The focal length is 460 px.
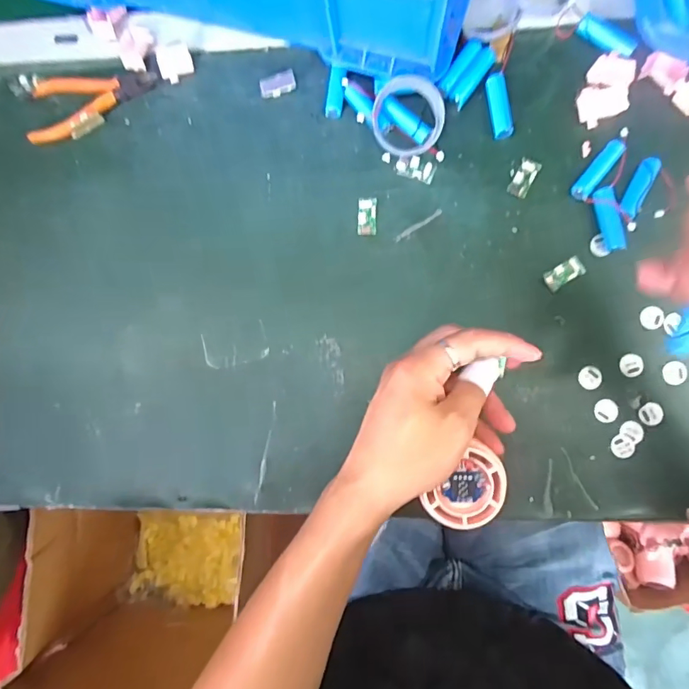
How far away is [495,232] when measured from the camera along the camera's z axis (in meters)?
0.369

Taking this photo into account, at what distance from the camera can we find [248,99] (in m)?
0.398

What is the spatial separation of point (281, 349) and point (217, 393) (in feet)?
0.207

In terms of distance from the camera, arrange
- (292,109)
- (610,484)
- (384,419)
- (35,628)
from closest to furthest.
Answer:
(384,419) < (610,484) < (292,109) < (35,628)

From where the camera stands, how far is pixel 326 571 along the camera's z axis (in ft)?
0.905

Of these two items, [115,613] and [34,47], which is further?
[115,613]

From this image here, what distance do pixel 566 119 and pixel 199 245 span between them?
31.9 centimetres

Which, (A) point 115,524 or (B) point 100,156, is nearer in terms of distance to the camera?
(B) point 100,156

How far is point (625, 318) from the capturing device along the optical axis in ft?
1.151

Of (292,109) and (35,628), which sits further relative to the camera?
(35,628)

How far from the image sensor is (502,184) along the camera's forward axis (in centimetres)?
37.1

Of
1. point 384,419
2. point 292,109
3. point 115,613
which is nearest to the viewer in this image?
point 384,419

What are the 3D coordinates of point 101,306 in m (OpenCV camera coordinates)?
(-0.208, -0.033, 0.391)

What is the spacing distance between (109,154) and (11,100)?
106 millimetres

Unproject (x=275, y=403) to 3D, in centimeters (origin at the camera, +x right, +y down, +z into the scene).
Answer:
(-5.6, 4.8, 37.0)

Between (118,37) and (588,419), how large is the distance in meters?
0.504

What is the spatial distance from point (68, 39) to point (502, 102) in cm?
38.4

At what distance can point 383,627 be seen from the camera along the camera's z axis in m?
0.405

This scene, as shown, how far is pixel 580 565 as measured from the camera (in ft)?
1.389

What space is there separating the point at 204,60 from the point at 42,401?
329mm

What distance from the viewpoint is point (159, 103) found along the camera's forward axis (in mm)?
402

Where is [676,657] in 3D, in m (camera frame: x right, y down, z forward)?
(0.693, 0.653, 0.949)

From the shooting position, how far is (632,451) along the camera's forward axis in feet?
1.105
